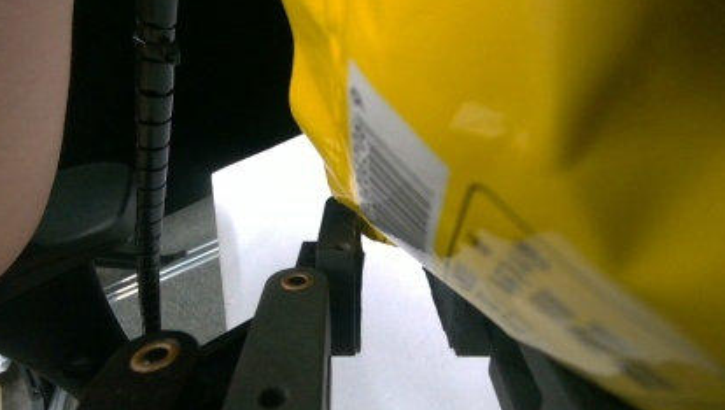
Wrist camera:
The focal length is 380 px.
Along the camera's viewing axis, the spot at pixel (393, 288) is 240 mm out.
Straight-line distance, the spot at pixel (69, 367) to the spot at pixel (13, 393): 1029 mm.
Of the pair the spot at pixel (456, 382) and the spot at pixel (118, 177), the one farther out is the spot at pixel (118, 177).
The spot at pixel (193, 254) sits 1219 mm from the camera.
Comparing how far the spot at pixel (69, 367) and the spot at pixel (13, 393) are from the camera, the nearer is the spot at pixel (69, 367).
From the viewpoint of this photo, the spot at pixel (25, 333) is 267 mm away.
